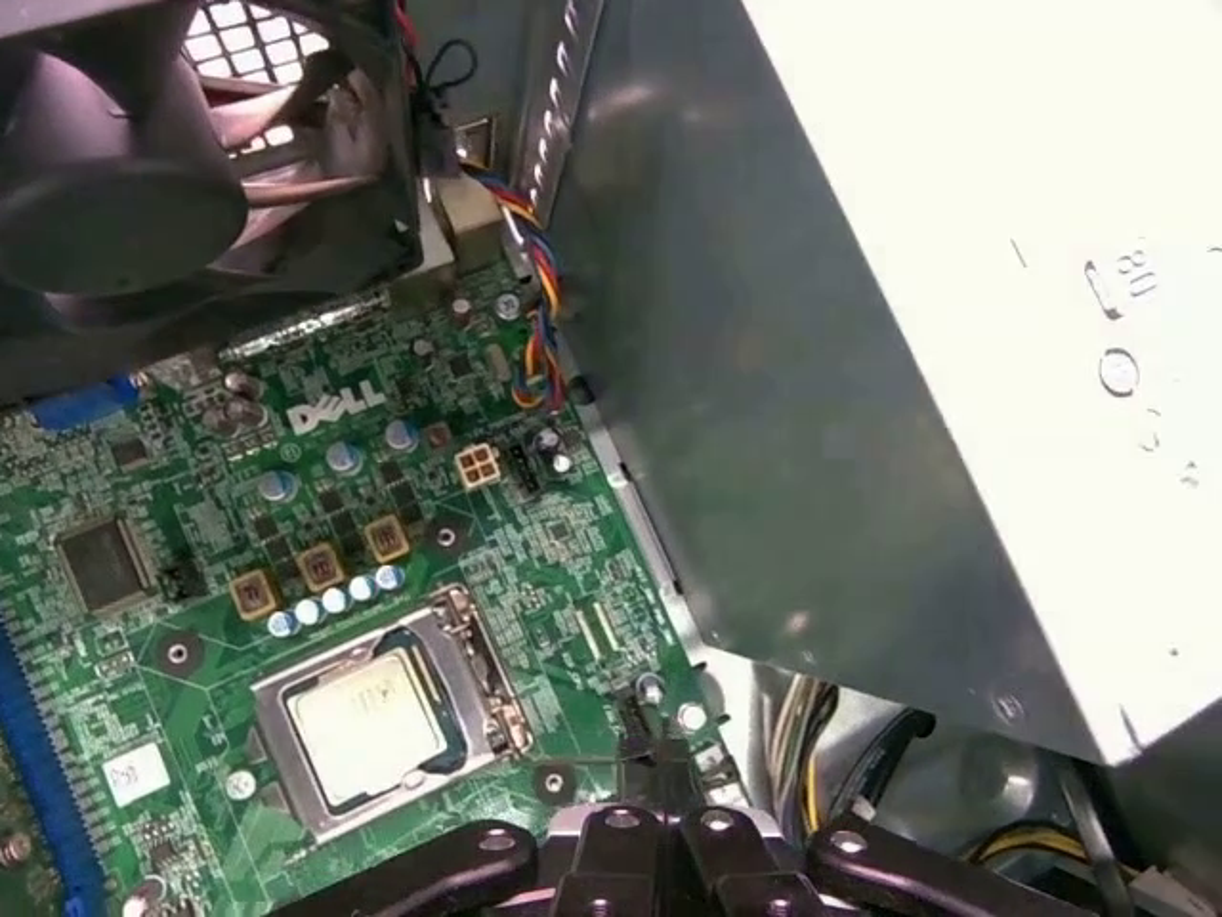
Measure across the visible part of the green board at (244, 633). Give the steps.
Real size ≈ 16.0 cm
Opposite edges: (38, 702), (620, 508)
Apparent size = √((620 − 38)² + (702 − 508)²) = 613 px
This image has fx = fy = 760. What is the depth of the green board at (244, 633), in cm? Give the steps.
Depth = focal length × real size ÷ apparent size = 760 × 16.0 ÷ 613 = 19.8 cm
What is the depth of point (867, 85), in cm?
9.4
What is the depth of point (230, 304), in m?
0.161
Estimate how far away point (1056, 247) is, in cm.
9.6
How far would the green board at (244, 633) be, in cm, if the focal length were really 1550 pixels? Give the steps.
Depth = focal length × real size ÷ apparent size = 1550 × 16.0 ÷ 613 = 40.5 cm
